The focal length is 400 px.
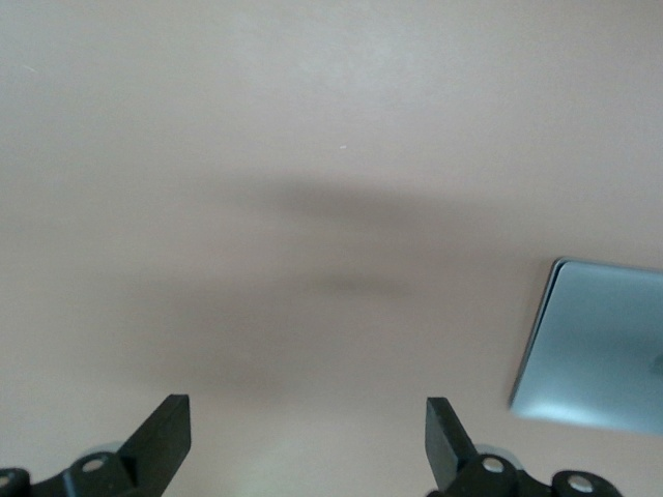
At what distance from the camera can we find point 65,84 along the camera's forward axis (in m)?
0.41

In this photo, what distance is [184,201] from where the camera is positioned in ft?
1.44

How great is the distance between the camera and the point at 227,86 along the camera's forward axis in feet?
1.32

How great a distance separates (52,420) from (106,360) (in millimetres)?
135

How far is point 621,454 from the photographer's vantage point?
20.43 inches

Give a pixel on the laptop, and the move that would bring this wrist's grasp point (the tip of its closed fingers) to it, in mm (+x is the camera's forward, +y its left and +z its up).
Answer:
(597,351), offset (305, -320, -54)

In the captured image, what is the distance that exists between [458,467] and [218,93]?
397 millimetres

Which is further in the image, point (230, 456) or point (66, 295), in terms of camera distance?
point (230, 456)

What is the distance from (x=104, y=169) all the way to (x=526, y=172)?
450 millimetres

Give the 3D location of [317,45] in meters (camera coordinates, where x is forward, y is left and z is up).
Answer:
(0.386, 0.017, 0.201)

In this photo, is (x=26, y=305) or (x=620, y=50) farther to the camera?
(x=26, y=305)

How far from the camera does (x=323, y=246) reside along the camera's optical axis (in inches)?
17.66

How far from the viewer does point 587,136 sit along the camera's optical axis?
40.0 cm

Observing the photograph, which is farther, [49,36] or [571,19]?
[49,36]

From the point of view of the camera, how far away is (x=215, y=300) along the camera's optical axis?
0.47 metres

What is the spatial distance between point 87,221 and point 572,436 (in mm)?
651

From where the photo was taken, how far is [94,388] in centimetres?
52.3

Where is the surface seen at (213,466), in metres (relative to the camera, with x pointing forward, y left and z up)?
(0.555, 0.168, -0.297)
